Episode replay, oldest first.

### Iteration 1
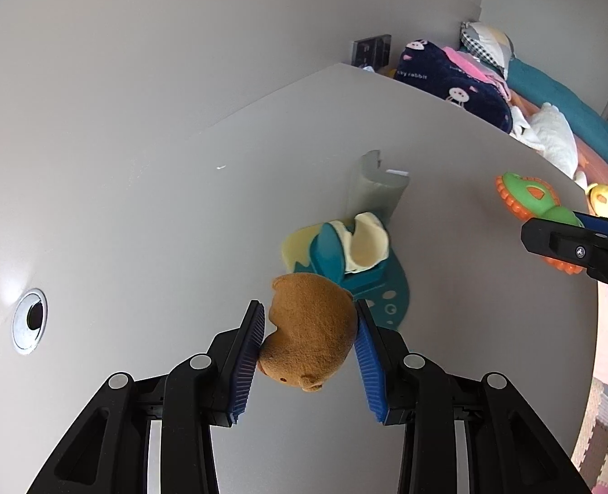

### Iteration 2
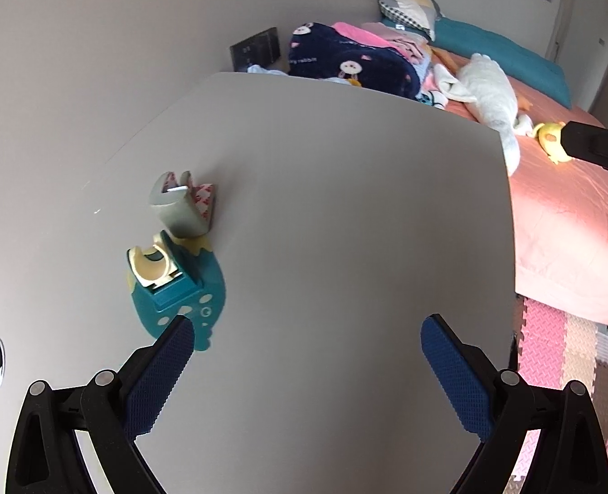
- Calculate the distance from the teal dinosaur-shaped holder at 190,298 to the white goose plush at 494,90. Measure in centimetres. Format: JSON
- {"estimate_cm": 110.1}
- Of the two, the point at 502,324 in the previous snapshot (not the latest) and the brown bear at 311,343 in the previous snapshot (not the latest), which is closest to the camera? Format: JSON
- {"estimate": "brown bear at 311,343 in the previous snapshot (not the latest)"}
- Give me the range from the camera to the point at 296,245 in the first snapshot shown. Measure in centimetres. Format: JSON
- {"estimate_cm": 20.5}
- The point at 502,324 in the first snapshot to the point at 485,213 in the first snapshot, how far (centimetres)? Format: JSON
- {"estimate_cm": 11.3}
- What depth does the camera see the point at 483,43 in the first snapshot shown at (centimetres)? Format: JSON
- {"estimate_cm": 106.3}
